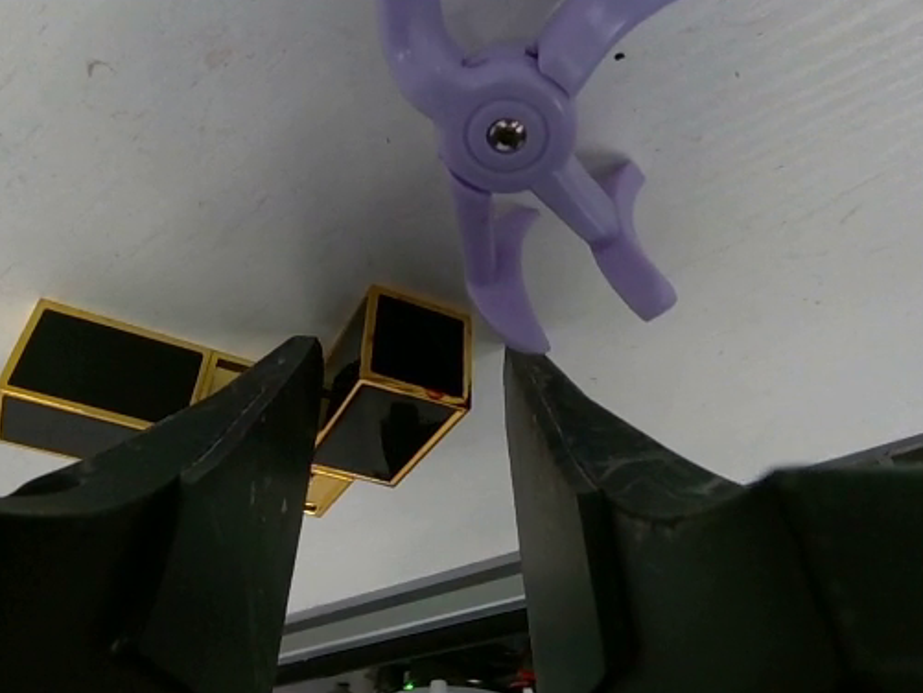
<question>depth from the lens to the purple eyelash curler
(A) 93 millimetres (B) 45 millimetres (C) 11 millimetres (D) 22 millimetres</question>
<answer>(A) 93 millimetres</answer>
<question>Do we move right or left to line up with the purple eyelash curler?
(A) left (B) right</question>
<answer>(B) right</answer>
